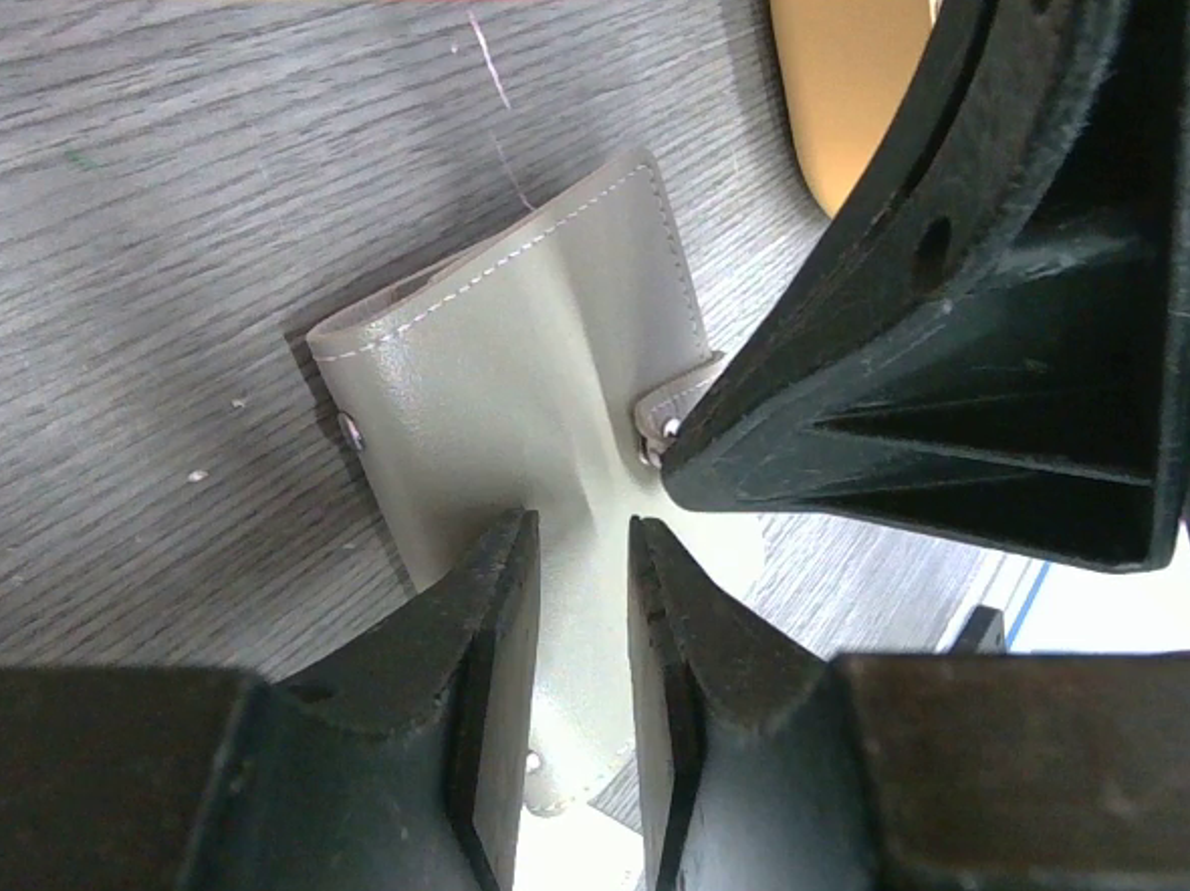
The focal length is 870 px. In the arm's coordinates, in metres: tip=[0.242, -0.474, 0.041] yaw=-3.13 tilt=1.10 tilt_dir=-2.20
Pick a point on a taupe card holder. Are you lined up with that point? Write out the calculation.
Taupe card holder: pixel (495, 361)
Going straight down, the gripper lands at: (554, 527)
Gap right in the image ≈ -0.015 m
Gap up in the image ≈ 0.029 m
Image right, in the arm's axes = (cos(yaw), sin(yaw)) = (cos(-3.13), sin(-3.13)) = (-1.000, -0.012)
Image up, in the arm's axes = (-sin(yaw), cos(yaw)) = (0.012, -1.000)
Move = gap right * image right + gap up * image up = -0.015 * (-1.000, -0.012) + 0.029 * (0.012, -1.000) = (0.015, -0.029) m
New position = tip + move = (0.242, -0.474) + (0.015, -0.029) = (0.257, -0.503) m
Distance to move = sqrt(0.015^2 + (-0.029)^2) = 0.033 m
Lined up (within 0.02 m)? 0.033 >= 0.02, so no
